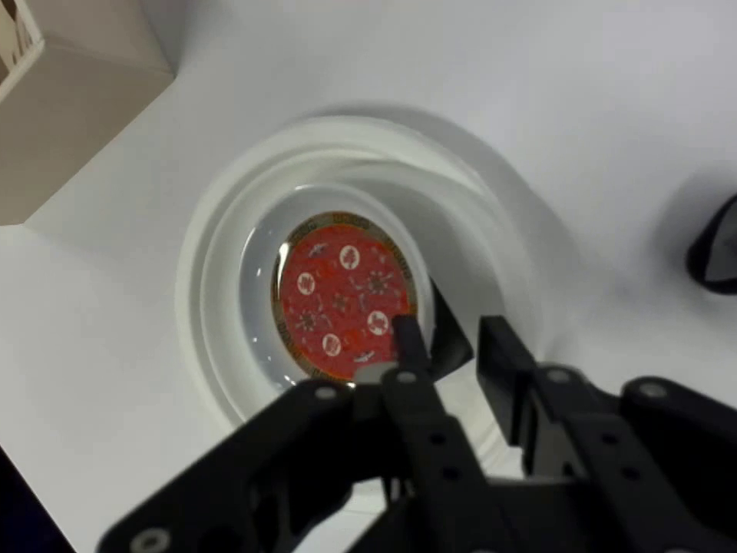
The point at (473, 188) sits 18.0 cm from the camera.
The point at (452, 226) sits 18.7 cm from the camera.
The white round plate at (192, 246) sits 23.0 cm from the camera.
